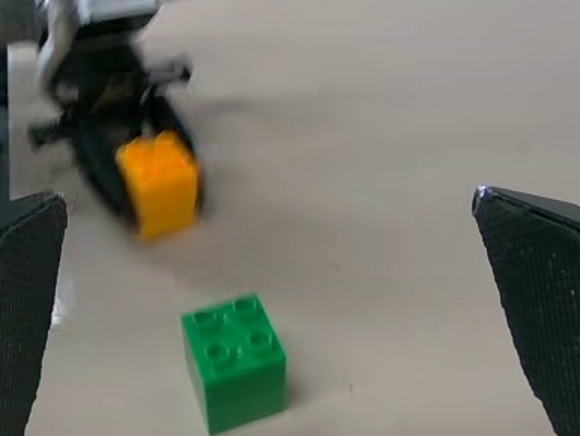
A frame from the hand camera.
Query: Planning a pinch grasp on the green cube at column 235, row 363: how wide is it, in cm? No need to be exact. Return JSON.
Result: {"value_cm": 3}
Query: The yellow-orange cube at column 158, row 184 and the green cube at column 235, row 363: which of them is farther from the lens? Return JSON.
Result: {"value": "yellow-orange cube"}
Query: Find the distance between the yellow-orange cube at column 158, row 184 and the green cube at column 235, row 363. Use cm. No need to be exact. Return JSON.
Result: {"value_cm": 10}
